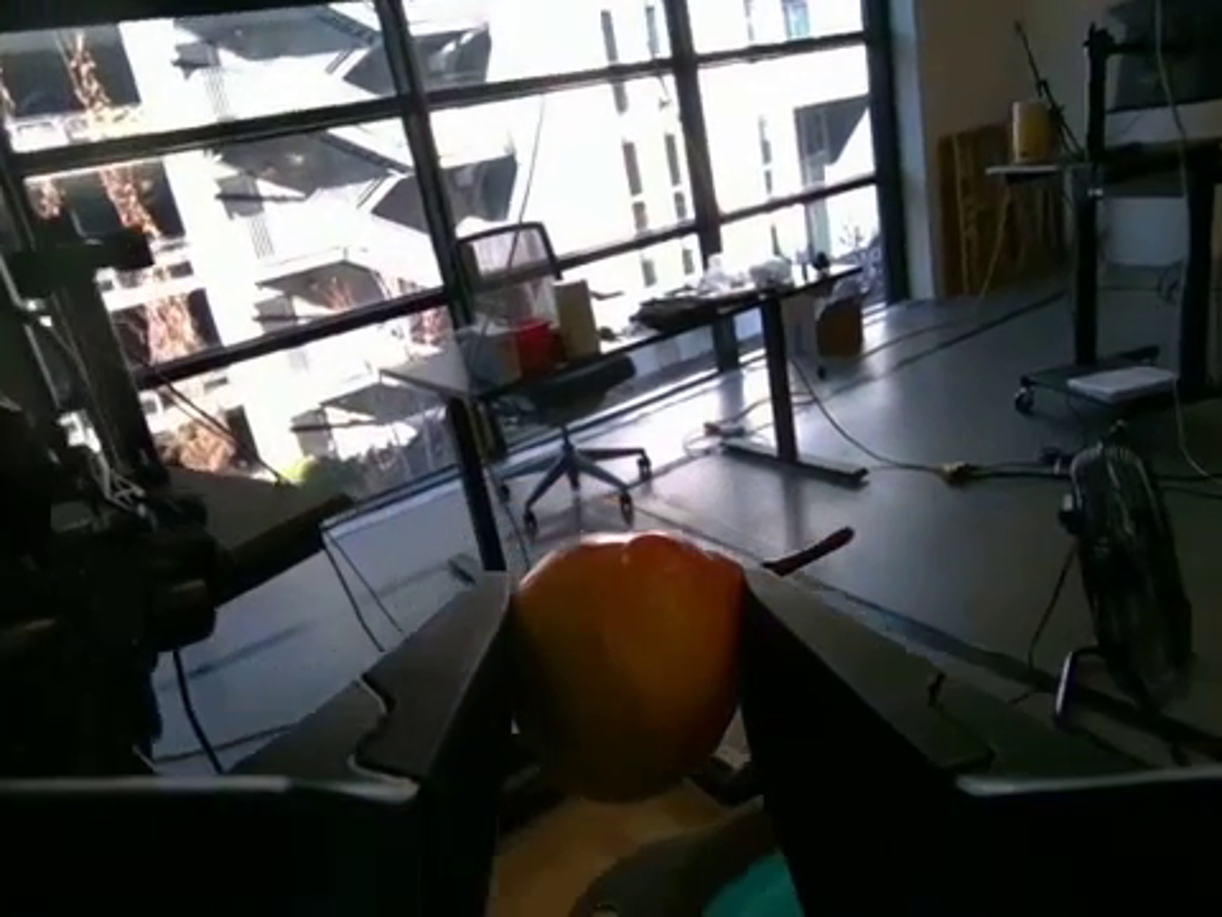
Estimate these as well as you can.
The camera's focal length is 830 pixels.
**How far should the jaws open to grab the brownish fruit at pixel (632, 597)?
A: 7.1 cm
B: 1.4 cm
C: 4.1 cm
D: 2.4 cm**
D

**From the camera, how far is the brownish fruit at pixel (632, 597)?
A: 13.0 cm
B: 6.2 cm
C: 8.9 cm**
C

